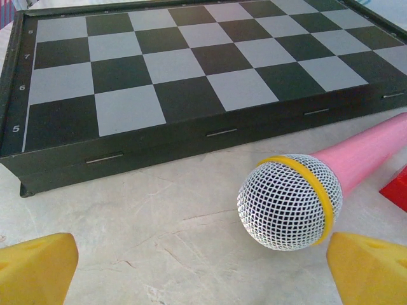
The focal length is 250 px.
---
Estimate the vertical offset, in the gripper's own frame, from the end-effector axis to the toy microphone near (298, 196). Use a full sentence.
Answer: In the end effector frame, the vertical misalignment between the approach axis and the toy microphone near (298, 196) is 0.3 cm up.
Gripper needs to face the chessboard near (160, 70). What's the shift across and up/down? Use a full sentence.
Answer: The horizontal and vertical correction to target the chessboard near (160, 70) is 3.0 cm to the left and 4.6 cm up.
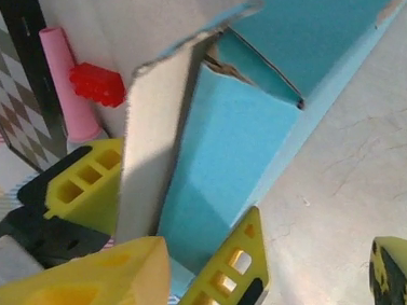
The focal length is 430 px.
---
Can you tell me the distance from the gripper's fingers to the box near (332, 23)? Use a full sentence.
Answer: Measured at the fingertips, my distance to the box near (332, 23) is 7.0 cm.
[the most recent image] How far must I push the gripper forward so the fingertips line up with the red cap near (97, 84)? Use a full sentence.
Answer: The along-axis distance from the fingertips to the red cap near (97, 84) works out to 31.8 cm.
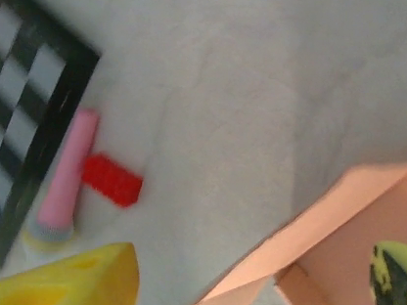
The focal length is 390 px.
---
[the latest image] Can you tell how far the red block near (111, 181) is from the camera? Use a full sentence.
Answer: As far as I can tell, the red block near (111, 181) is 39.4 cm from the camera.
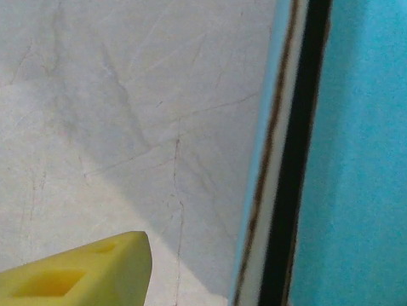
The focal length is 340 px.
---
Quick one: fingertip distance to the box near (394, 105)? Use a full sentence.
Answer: Distance from the claw tips to the box near (394, 105) is estimated at 5.8 cm.
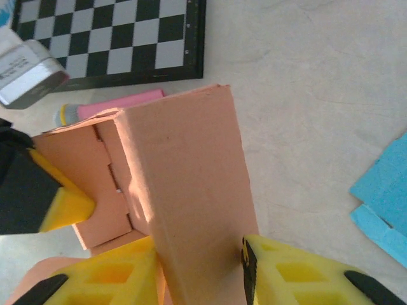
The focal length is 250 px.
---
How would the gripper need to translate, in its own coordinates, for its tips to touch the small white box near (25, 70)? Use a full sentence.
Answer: In gripper coordinates, the offset from the fingertips to the small white box near (25, 70) is 11.0 cm to the left, 5.1 cm up and 9.1 cm forward.
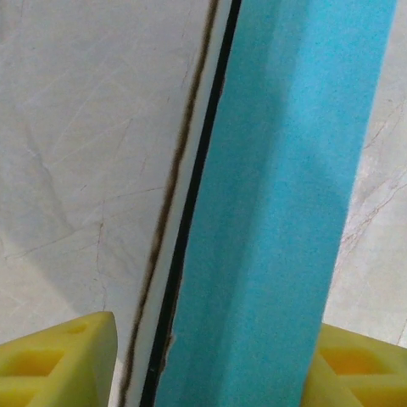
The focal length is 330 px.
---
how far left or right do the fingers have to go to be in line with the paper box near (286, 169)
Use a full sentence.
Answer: To line the gripper up with the paper box near (286, 169), it needs to move 1.5 cm to the right.
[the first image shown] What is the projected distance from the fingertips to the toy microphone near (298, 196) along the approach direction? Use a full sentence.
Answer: Looking down the gripper's axis, the fingertips are behind the toy microphone near (298, 196) by 2.7 cm.
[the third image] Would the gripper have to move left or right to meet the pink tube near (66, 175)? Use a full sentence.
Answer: Aligning the TCP with the pink tube near (66, 175) requires a shift to the left.
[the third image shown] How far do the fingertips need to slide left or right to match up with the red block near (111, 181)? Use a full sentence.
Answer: Lining my fingers up with the red block near (111, 181) takes a sideways move of 14.1 cm to the left.
